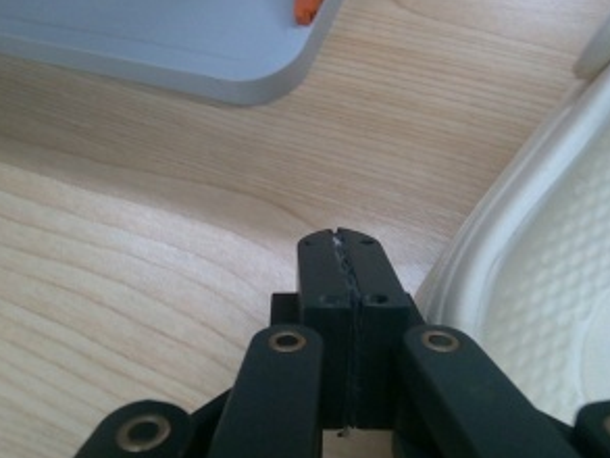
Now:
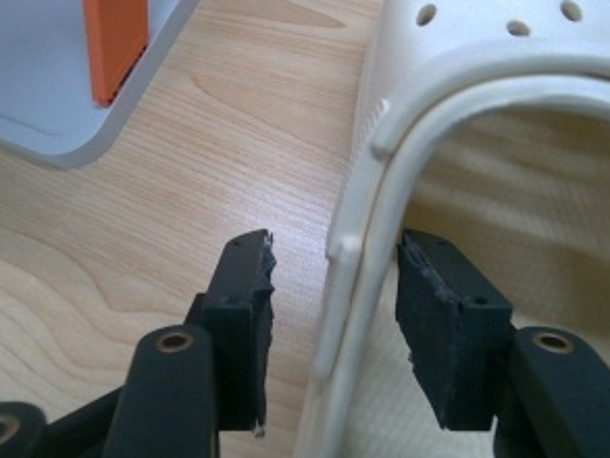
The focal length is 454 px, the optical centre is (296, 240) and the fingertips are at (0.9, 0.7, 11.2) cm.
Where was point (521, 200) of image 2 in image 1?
out of view
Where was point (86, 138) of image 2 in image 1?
[286, 60]
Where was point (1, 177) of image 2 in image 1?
[167, 123]
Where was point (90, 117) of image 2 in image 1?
[286, 38]
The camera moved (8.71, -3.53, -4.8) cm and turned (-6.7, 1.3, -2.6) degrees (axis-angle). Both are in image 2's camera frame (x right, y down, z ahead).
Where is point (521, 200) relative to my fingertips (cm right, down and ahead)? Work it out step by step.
Same point in image 1: out of view, so can't triangulate
Depth: about 17.2 cm
Right of the camera = (x - centre x) * depth / focal length = (521 - 296) * 17.2 / 454 = 8.5 cm
Down from the camera = (y - centre y) * depth / focal length = (200 - 240) * 17.2 / 454 = -1.5 cm
From the fingertips = (right, down, depth) - fingertips = (8.5, -1.5, 17.2) - (0.9, 0.7, 11.2) = (7.6, -2.2, 6.0) cm
Between the fingers? no
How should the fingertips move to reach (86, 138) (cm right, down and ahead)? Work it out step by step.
Same point in image 1: (286, 60)
Lens distortion: small
Without the rotation = (286, 60) rotated by (6.7, -1.3, 2.6) degrees = (285, -5)
Parallax in x = 285 - 86 = 199 px
Pixels from centre = 285 - 296 = -11 px
Depth = (focal length * move right - pixels from centre * move ahead) / parallax = (454 * 8.71 - (-11) * (-4.8)) / 199 = (3954.34 - 52.8) / 199 = 3901.54 / 199 = 19.6 cm
Right of the camera = (x - centre x) * depth / focal length = (86 - 296) * 19.6 / 454 = -9.1 cm
Down from the camera = (y - centre y) * depth / focal length = (138 - 240) * 19.6 / 454 = -4.4 cm
From the fingertips = (right, down, depth) - fingertips = (-9.1, -4.4, 19.6) - (0.9, 0.7, 11.2) = (-10.0, -5.1, 8.4) cm
Between the fingers? no
